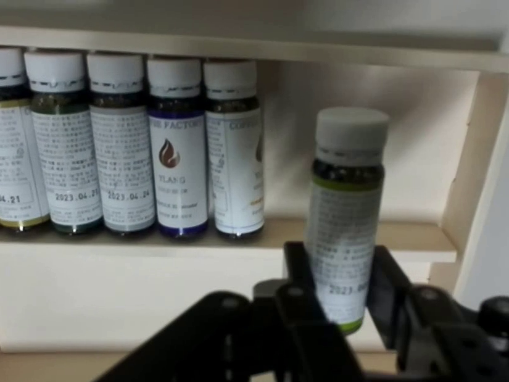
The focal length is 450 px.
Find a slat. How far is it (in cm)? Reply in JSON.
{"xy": [62, 247], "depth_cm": 20.9}
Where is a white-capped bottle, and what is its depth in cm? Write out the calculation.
Location: (346, 203)
Opposite edges: (308, 217), (377, 224)
Apparent span = √((377 − 308)² + (224 − 217)²) = 69 px
Physical span ≈ 2.4 cm
Depth = focal length × physical span / apparent span = 450 × 2.4 / 69 = 15.7 cm
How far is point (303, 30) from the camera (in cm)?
19.5
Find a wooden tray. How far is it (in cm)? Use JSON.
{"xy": [192, 44], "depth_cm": 17.3}
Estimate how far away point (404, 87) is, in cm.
20.5
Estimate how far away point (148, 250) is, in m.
0.212
